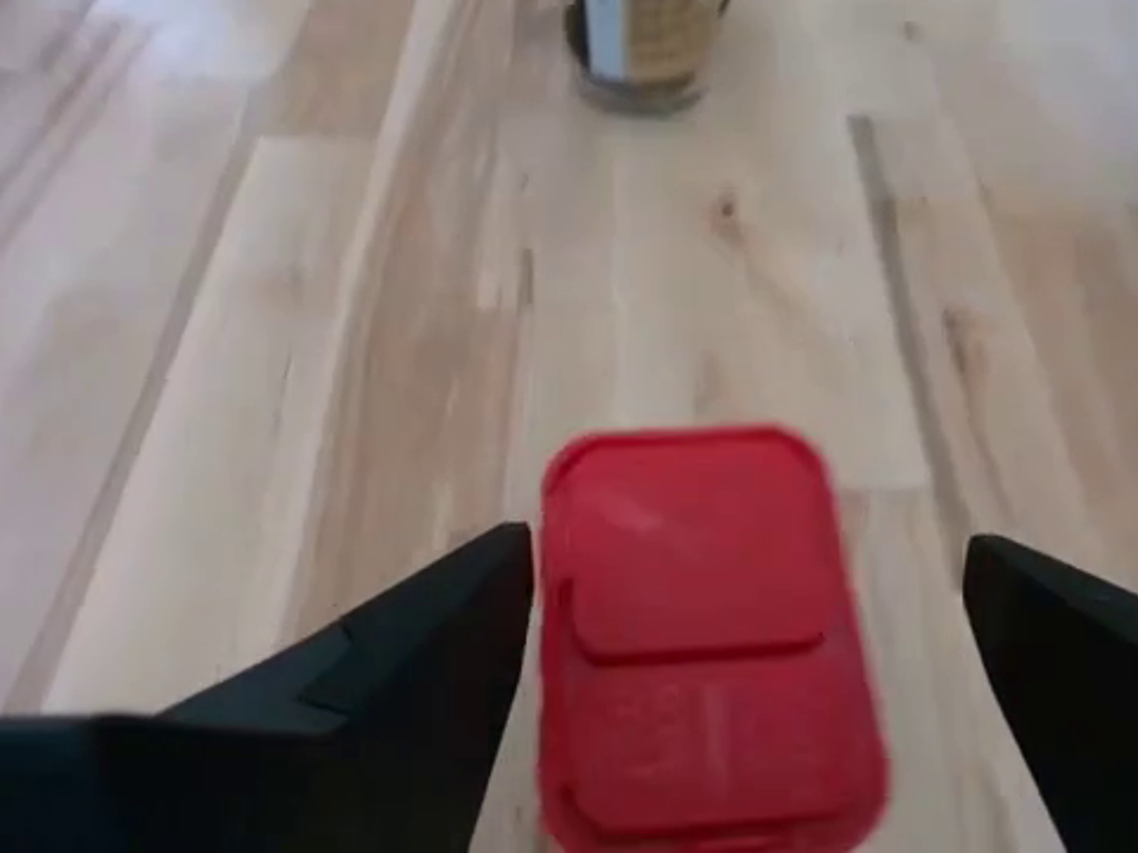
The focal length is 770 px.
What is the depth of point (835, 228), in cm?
27.0
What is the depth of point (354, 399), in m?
0.225
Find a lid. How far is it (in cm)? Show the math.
Position in the image: (712, 742)
Endpoints: (544, 640), (859, 640)
Span in pixels = 859 − 544 = 315 px
True span ≈ 4.6 cm
Distance from the camera = focal length × true span ÷ span in pixels = 770 × 4.6 ÷ 315 = 11.2 cm
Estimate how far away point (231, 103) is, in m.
0.292
